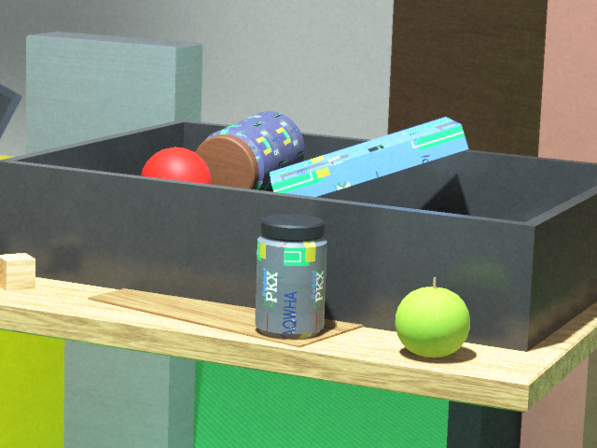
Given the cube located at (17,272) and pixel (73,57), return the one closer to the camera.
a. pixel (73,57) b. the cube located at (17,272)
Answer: b.
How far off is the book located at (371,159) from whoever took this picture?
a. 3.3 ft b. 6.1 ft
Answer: b.
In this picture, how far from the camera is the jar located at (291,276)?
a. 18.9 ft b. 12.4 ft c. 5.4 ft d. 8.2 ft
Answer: c.
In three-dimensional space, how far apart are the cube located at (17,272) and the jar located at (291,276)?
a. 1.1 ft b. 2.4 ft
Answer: a.
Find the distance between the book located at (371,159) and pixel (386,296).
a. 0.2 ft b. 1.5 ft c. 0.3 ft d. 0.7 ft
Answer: d.
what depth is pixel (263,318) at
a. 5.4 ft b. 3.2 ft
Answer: a.
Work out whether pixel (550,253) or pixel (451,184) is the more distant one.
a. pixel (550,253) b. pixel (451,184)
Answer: b.
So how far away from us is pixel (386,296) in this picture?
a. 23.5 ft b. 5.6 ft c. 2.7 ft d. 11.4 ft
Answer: b.
